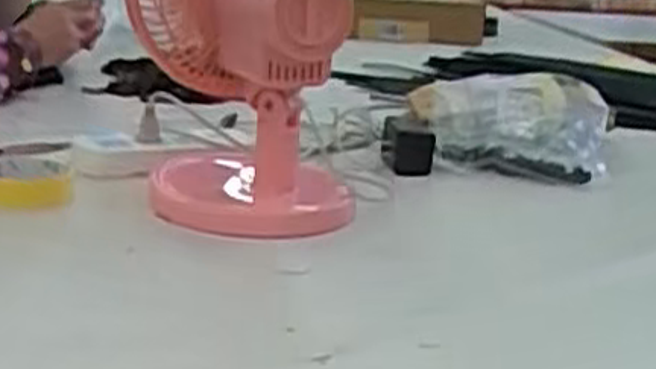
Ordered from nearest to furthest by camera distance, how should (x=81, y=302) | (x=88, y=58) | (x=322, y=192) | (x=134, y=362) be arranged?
(x=134, y=362)
(x=81, y=302)
(x=322, y=192)
(x=88, y=58)

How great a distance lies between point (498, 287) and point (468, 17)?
59.14 inches

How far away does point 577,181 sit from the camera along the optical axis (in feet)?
3.809

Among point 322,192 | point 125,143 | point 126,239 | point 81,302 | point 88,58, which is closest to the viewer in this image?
point 81,302

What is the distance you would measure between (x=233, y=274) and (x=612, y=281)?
0.330 metres

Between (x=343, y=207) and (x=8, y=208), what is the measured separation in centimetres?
29.8

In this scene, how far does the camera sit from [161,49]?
3.312ft

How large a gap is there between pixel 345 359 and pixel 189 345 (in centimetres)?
10.2

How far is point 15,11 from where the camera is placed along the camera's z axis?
1.482 metres

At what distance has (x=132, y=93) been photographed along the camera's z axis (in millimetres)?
1455

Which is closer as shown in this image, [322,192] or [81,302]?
[81,302]

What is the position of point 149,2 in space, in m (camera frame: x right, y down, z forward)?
(-0.169, -0.173, 1.016)

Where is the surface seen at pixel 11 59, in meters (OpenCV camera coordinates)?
(-0.390, -0.153, 1.328)

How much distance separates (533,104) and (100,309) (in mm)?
725

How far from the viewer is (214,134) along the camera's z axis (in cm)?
112.8

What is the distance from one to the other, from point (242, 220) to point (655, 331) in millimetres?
395

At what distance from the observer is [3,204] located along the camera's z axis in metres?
0.956

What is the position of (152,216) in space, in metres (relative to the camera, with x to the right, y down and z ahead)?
(-0.156, 0.029, 0.947)

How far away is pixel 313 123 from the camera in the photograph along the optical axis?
4.243 ft

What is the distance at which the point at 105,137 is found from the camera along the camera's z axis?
1.099 m

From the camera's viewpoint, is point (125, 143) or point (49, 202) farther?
point (125, 143)

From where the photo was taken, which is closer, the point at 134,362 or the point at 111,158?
the point at 134,362

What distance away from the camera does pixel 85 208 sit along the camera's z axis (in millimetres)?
978
